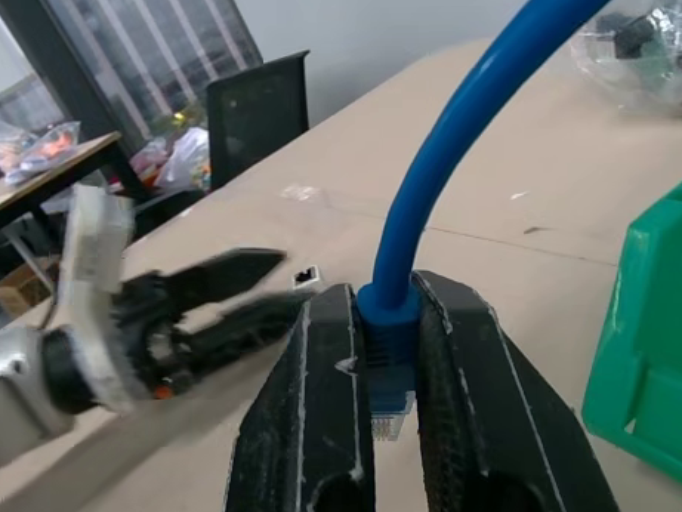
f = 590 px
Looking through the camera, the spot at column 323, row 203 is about 20.3 inches away.
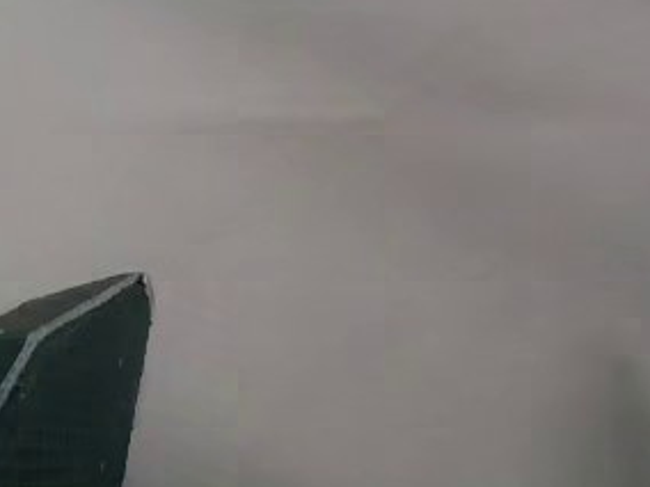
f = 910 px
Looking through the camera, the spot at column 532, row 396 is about 4.5 inches away.
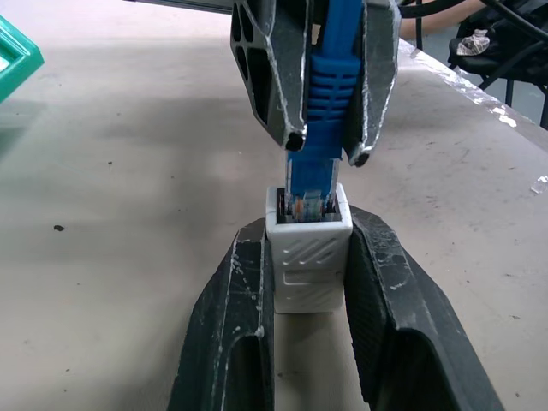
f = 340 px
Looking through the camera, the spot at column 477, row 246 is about 4.5 inches away.
